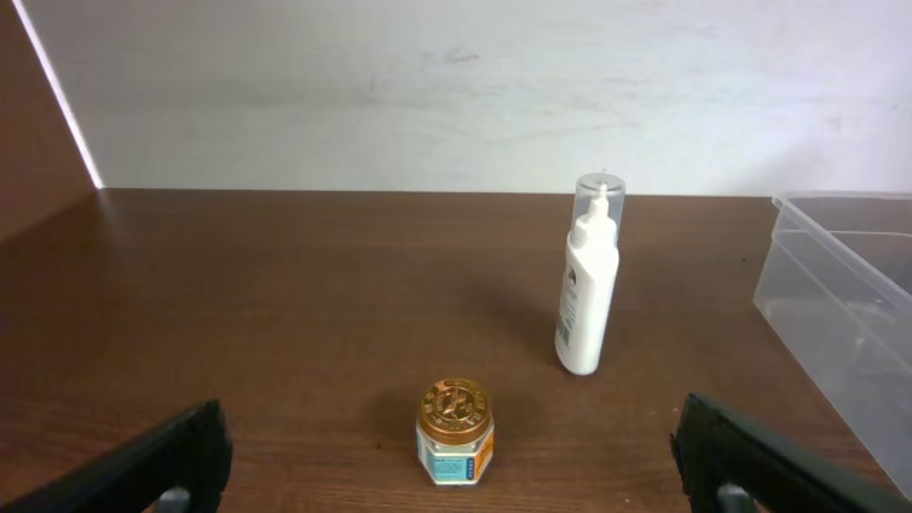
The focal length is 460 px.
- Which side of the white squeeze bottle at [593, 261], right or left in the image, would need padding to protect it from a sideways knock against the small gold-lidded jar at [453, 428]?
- Left.
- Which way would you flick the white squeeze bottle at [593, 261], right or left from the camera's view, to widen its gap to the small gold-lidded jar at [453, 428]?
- Right.
